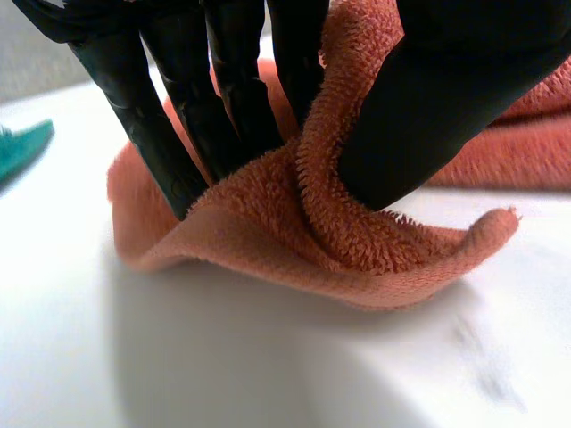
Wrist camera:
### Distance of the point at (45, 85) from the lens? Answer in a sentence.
The camera sees the point at (45, 85) at a depth of 22 inches.

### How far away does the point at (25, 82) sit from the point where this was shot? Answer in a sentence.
The z-distance from the camera to the point at (25, 82) is 21 inches.

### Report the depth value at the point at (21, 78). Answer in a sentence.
From the viewpoint of this photo, the point at (21, 78) is 21 inches away.

